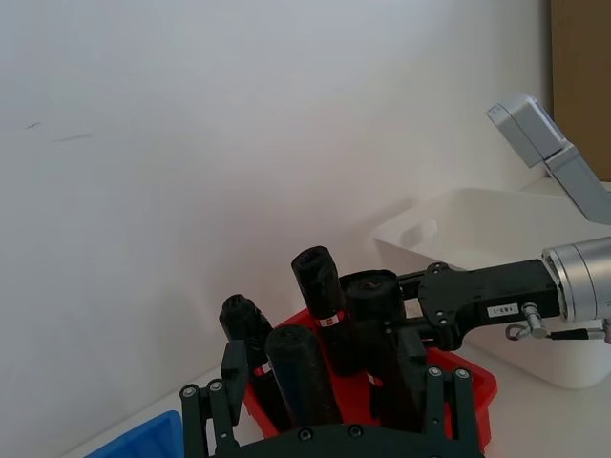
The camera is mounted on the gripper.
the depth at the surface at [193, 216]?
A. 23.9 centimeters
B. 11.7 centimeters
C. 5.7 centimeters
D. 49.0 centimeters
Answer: D
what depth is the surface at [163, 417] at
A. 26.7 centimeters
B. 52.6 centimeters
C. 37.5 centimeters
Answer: C
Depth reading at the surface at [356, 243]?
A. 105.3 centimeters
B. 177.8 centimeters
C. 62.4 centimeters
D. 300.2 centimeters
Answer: C
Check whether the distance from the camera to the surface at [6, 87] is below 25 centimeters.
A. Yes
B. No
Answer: B
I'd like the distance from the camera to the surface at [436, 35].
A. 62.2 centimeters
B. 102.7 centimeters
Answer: A
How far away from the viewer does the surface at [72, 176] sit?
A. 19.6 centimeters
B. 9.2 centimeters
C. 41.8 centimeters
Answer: C
